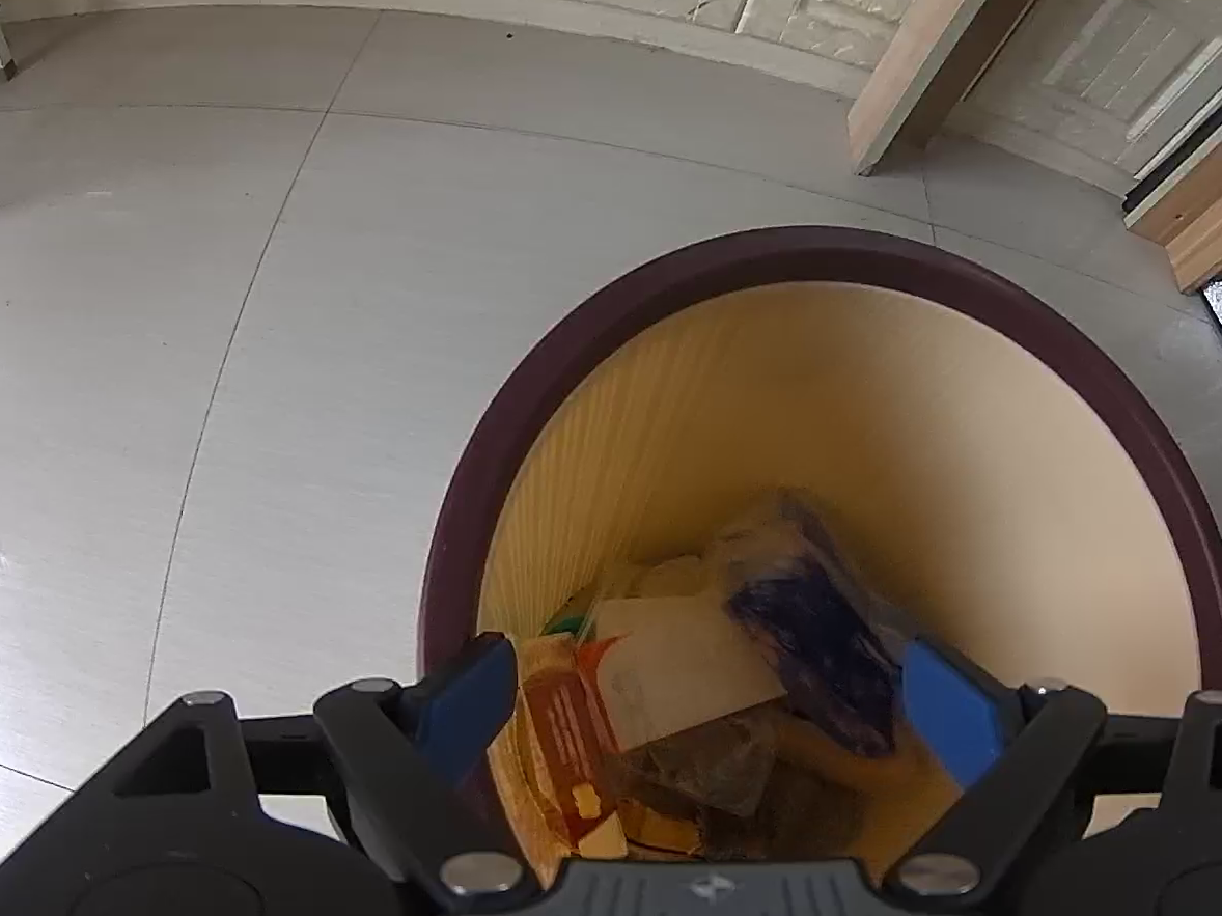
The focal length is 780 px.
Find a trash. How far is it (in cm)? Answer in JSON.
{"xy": [714, 688], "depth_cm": 35.5}
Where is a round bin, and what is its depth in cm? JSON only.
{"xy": [1219, 591], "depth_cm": 21.9}
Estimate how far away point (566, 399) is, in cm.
19.4
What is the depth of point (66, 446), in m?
0.569
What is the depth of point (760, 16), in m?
0.894
